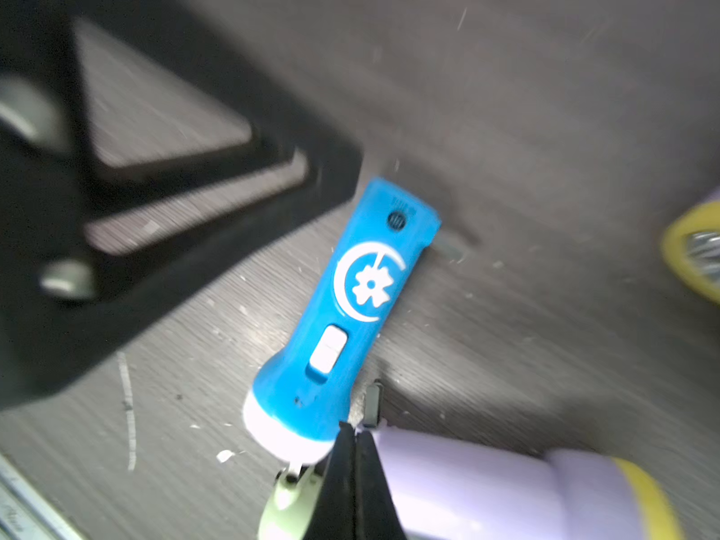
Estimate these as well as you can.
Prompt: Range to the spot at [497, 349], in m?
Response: Approx. 0.153m.

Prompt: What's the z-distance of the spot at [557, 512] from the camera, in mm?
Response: Approx. 113mm.

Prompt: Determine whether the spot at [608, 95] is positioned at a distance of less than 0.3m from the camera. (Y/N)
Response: Y.

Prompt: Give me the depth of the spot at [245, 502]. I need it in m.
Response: Approx. 0.187m.

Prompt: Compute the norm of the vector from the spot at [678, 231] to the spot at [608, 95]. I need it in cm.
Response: Approx. 6.9cm.

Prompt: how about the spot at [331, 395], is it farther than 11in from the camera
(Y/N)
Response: N.

